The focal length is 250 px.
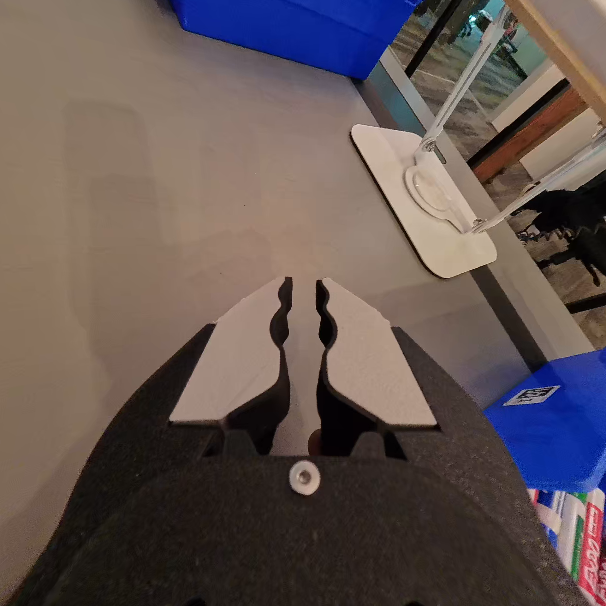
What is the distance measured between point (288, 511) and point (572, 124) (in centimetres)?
418.0

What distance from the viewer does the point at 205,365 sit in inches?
3.02

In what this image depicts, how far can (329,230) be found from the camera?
0.785 feet

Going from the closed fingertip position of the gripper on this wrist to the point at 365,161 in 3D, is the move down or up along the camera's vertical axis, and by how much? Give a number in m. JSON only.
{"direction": "up", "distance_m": 0.161}

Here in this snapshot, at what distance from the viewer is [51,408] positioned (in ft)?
0.388

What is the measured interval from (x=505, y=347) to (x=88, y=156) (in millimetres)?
413

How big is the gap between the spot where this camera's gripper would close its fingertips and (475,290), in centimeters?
25.9

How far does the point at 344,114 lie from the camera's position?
1.092 ft

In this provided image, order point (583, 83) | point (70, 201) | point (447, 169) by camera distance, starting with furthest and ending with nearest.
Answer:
point (447, 169)
point (583, 83)
point (70, 201)

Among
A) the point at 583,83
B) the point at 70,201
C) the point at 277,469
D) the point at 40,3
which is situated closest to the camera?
the point at 277,469

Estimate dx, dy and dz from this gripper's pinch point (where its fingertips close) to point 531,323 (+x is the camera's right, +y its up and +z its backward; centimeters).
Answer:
(29.1, -3.6, -18.2)

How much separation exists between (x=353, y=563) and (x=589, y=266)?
6.813ft

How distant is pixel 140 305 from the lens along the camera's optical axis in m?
0.150

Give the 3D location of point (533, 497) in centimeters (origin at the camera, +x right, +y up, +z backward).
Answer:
(18.2, -15.4, -20.0)

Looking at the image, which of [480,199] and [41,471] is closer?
[41,471]

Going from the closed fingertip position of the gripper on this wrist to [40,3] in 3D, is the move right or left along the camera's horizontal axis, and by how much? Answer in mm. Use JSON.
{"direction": "left", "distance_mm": 208}

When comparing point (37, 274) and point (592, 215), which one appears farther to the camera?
point (592, 215)

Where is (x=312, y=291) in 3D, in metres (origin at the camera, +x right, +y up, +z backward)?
(0.008, 0.009, -0.205)

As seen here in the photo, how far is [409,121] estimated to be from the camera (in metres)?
0.409

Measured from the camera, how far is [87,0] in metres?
0.222

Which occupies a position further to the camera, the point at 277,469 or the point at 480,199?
the point at 480,199

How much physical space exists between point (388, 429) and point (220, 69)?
35.4cm

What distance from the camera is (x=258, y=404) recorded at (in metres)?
0.067

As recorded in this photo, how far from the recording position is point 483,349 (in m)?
0.265

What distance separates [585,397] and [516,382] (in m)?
0.104

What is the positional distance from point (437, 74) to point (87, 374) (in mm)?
4245

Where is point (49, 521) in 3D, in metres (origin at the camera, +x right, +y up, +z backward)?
(-0.105, -0.091, -0.105)
